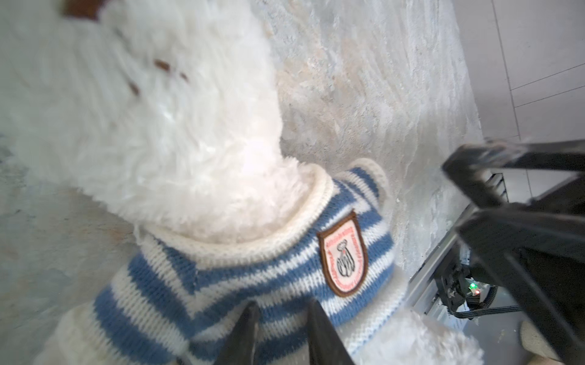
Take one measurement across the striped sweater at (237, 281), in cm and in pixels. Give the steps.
Real span ≈ 15.8 cm
Endpoints: (57, 326), (393, 243)
Span in the image = √((393 - 57)² + (326 - 243)²) = 346 px
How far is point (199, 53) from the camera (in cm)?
6.2
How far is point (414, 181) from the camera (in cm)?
30.8
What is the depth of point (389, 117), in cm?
28.5
